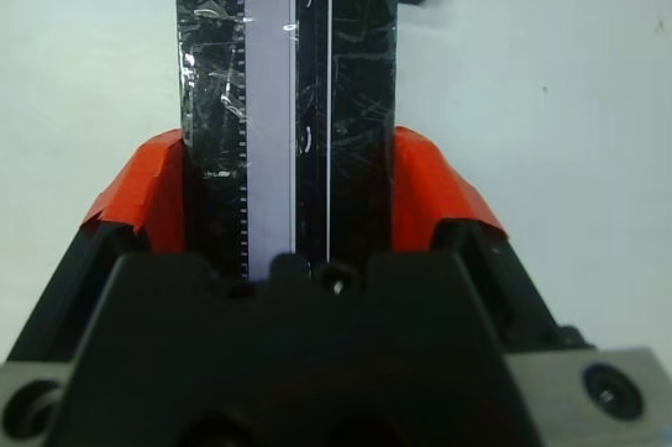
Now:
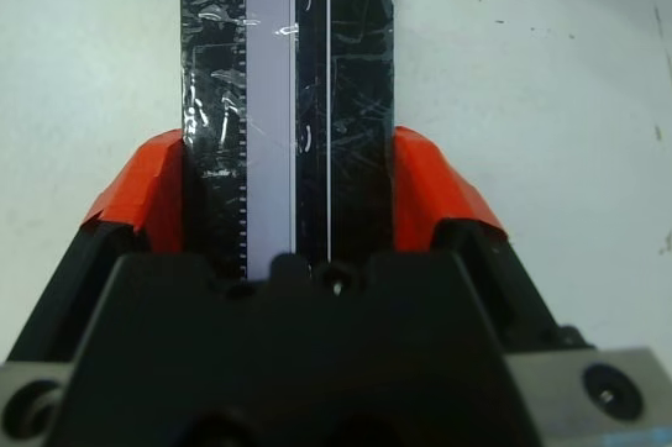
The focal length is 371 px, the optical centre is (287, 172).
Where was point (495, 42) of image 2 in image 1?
out of view
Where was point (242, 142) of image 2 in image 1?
moved
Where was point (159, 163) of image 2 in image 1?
on the gripper
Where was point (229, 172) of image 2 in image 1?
moved
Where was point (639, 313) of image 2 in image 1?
[657, 73]
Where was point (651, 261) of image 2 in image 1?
[661, 39]
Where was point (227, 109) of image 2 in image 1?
moved
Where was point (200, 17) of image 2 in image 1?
moved
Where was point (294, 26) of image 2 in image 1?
moved
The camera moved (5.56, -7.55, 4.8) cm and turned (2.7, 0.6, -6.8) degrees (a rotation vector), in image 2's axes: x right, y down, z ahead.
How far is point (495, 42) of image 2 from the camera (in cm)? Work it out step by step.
Match in image 1: out of view, so can't triangulate
Depth by eye ≈ 17.1 cm
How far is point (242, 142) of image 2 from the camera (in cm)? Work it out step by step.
Match in image 1: it moved, so can't triangulate
Depth by eye ≈ 11.1 cm
